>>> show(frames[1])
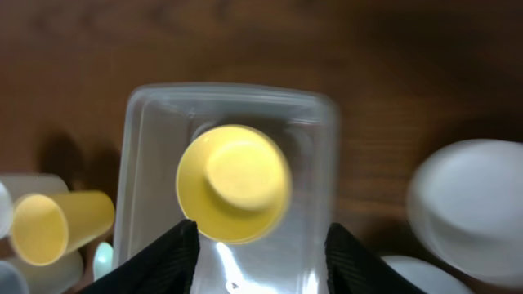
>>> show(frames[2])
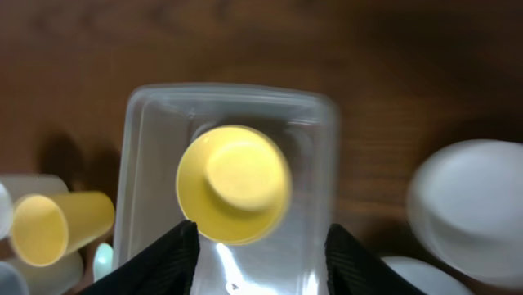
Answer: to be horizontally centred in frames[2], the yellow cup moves right.
